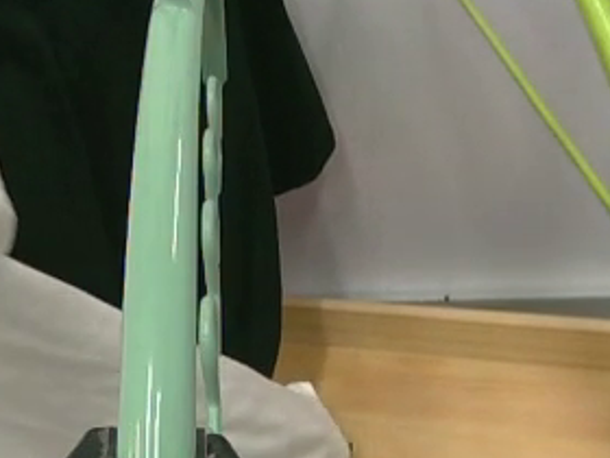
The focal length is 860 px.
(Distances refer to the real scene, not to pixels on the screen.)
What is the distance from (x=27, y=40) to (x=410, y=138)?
0.414 meters

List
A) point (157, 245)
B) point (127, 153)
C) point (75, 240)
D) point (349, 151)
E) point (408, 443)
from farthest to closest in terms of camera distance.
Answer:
point (349, 151), point (408, 443), point (127, 153), point (75, 240), point (157, 245)

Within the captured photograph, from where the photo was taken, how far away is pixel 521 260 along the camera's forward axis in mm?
877

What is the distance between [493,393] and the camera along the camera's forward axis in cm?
76.8

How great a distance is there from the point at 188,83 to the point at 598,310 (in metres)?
0.753

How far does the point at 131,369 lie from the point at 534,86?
68.8cm

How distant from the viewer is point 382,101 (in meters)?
0.790

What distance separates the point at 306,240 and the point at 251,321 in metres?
0.241

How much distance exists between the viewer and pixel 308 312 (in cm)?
82.6

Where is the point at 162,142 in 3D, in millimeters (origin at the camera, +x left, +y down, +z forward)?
(26, -15, 154)

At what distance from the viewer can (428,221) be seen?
2.828ft

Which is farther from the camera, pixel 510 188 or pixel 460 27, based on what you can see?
pixel 510 188

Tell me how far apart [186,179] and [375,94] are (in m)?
0.649

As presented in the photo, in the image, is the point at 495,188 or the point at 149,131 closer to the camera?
the point at 149,131

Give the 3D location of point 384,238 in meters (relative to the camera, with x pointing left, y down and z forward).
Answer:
(-0.076, 0.012, 0.881)

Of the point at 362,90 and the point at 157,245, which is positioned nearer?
the point at 157,245

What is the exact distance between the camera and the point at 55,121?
0.492 metres

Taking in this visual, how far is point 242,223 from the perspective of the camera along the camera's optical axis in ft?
2.137

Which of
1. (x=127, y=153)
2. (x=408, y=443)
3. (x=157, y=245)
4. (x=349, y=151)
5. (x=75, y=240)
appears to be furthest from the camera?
(x=349, y=151)

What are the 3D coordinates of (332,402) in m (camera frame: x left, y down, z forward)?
(-0.024, 0.158, 0.780)

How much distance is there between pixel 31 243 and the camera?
47.3 cm

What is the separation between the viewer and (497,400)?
76.0cm

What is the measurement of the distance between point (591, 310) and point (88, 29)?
0.555 metres
